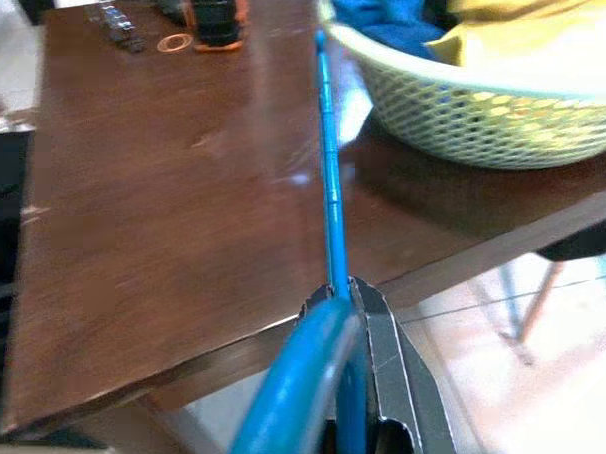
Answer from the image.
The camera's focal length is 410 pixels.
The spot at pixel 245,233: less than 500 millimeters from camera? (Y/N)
Y
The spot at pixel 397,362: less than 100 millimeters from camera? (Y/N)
Y
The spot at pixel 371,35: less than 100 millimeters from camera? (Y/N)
N
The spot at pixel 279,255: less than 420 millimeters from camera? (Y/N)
Y
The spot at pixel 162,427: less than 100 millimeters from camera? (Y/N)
N
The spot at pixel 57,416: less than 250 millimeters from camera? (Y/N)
Y
